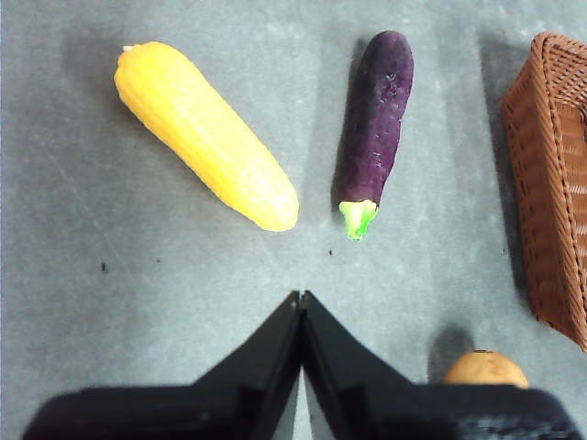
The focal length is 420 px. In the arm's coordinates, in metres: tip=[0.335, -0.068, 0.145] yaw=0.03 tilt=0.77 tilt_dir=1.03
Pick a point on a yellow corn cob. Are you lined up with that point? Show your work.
Yellow corn cob: at (163, 89)
Where the gripper would land, going straight down: (196, 320)
Gap right in the picture ≈ -0.035 m
Gap up in the picture ≈ 0.118 m
Picture right, in the arm's axes = (cos(yaw), sin(yaw)) = (cos(0.03), sin(0.03)) = (1.000, 0.030)
Picture up, in the arm's axes = (-sin(yaw), cos(yaw)) = (-0.030, 1.000)
Move = gap right · picture right + gap up · picture up = -0.035 · (1.000, 0.030) + 0.118 · (-0.030, 1.000) = (-0.039, 0.117) m
Target = tip + move = (0.335, -0.068) + (-0.039, 0.117) = (0.296, 0.049) m
Length of the move = √((-0.039)² + 0.117²) = 0.123 m
Lined up (within 0.02 m)? 0.123 ≥ 0.02, so no
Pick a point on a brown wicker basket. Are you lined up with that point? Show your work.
Brown wicker basket: at (545, 101)
Where the gripper would land, going straight down: (196, 320)
Gap right in the picture ≈ 0.272 m
Gap up in the picture ≈ 0.183 m
Picture right, in the arm's axes = (cos(yaw), sin(yaw)) = (cos(0.03), sin(0.03)) = (1.000, 0.030)
Picture up, in the arm's axes = (-sin(yaw), cos(yaw)) = (-0.030, 1.000)
Move = gap right · picture right + gap up · picture up = 0.272 · (1.000, 0.030) + 0.183 · (-0.030, 1.000) = (0.267, 0.191) m
Target = tip + move = (0.335, -0.068) + (0.267, 0.191) = (0.602, 0.123) m
Length of the move = √(0.267² + 0.191²) = 0.328 m
Lined up (within 0.02 m)? 0.328 ≥ 0.02, so no
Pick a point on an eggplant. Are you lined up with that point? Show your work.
Eggplant: at (382, 84)
Where the gripper would land, going straight down: (196, 320)
Gap right in the picture ≈ 0.118 m
Gap up in the picture ≈ 0.170 m
Picture right, in the arm's axes = (cos(yaw), sin(yaw)) = (cos(0.03), sin(0.03)) = (1.000, 0.030)
Picture up, in the arm's axes = (-sin(yaw), cos(yaw)) = (-0.030, 1.000)
Move = gap right · picture right + gap up · picture up = 0.118 · (1.000, 0.030) + 0.170 · (-0.030, 1.000) = (0.113, 0.174) m
Target = tip + move = (0.335, -0.068) + (0.113, 0.174) = (0.448, 0.106) m
Length of the move = √(0.113² + 0.174²) = 0.207 m
Lined up (within 0.02 m)? 0.207 ≥ 0.02, so no
